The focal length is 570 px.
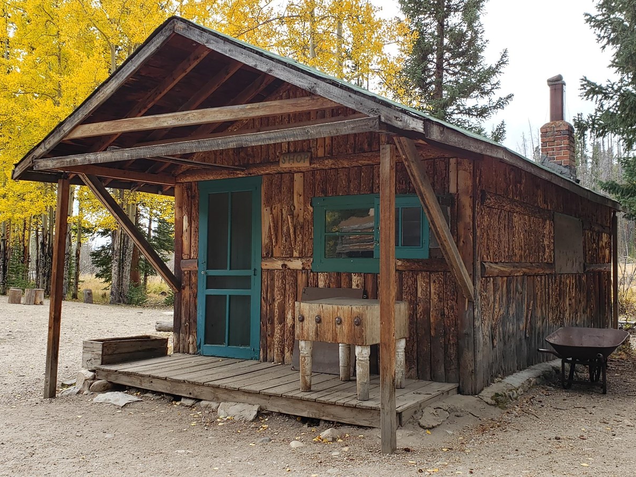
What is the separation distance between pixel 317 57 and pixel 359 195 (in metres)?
10.1

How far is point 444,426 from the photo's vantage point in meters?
5.42

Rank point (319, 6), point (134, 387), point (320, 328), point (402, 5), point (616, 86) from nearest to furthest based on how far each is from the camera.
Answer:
point (320, 328) < point (134, 387) < point (616, 86) < point (319, 6) < point (402, 5)

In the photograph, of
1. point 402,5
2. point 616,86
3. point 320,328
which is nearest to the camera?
point 320,328

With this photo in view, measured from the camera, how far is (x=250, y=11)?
51.7 ft

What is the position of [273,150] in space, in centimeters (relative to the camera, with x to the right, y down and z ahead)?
(-57, -113, 739)

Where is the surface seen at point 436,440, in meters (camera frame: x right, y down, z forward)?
(1.06, 1.80, 5.07)

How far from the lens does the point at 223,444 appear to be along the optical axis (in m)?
5.14

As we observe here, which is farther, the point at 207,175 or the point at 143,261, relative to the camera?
the point at 143,261

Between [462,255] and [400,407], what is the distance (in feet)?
6.43

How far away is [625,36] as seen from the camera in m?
9.32

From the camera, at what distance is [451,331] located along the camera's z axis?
6224 mm

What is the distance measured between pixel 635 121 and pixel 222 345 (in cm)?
768

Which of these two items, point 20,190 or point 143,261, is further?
point 143,261

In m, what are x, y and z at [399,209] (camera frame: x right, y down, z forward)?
(0.92, -0.33, 6.43)

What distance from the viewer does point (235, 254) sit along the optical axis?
7.79 metres

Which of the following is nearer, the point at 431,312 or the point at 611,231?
the point at 431,312

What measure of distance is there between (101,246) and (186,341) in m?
15.2

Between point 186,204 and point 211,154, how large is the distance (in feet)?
2.84

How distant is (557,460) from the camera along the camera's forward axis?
4.57 meters

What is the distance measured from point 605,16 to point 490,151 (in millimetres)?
6034

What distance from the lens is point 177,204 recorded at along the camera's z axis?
8.40 m

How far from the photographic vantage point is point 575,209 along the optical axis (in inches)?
383
